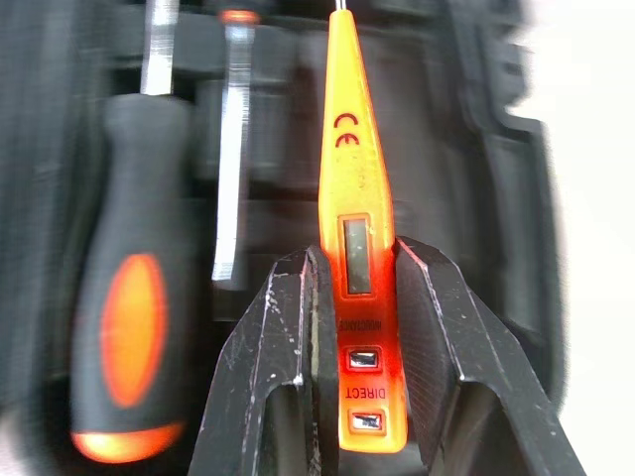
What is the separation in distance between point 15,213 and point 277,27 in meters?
0.086

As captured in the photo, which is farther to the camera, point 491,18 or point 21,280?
point 491,18

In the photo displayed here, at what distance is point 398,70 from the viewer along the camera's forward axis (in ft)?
0.459

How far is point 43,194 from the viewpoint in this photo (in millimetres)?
91

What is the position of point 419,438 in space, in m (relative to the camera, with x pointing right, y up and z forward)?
(0.019, -0.038, 0.074)

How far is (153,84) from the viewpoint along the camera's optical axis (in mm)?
108

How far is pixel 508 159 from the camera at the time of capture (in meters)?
0.124

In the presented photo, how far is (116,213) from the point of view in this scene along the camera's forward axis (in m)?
0.093

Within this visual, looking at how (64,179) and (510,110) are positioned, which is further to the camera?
(510,110)

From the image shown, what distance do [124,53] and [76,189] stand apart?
0.042 m

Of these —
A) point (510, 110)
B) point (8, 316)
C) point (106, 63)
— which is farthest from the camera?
point (510, 110)

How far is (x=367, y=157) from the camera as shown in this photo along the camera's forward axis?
0.313 feet

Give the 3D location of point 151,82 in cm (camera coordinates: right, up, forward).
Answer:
(-4.6, 4.4, 10.8)

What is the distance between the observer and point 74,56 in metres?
0.101

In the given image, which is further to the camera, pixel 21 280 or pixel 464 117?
pixel 464 117

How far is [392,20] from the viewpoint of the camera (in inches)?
5.51

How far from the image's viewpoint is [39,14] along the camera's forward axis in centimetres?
9.9

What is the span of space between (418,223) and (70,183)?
101mm

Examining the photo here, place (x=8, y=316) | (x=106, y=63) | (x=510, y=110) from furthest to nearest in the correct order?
(x=510, y=110), (x=106, y=63), (x=8, y=316)

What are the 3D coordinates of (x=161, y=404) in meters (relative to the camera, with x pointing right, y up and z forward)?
(-0.036, -0.038, 0.088)

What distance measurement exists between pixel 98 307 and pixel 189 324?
20 mm

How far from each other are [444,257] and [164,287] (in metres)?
0.064

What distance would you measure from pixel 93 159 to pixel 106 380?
5.3 cm
